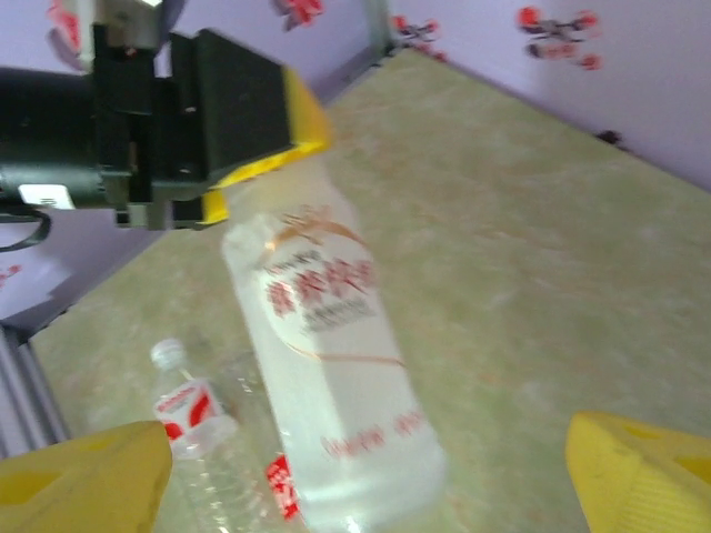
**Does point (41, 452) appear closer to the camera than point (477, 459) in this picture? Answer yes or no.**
Yes

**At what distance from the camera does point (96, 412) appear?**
49.3 cm

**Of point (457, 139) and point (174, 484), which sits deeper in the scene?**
Point (457, 139)

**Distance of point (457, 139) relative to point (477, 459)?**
39.9 cm

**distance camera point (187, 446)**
39.2 cm

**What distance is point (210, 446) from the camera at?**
41.8 cm

